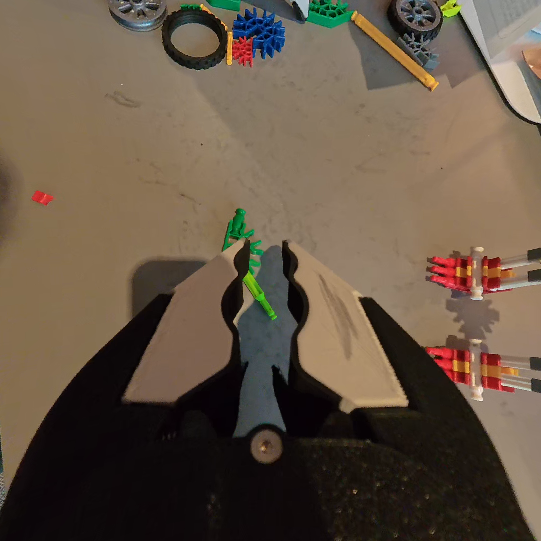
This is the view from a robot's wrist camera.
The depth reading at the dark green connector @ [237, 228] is 167 mm.
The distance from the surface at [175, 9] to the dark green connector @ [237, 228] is 173 mm.
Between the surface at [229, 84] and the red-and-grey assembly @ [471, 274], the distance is 203 mm.
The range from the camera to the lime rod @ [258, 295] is 157 mm.
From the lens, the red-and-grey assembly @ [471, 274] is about 168 mm away.
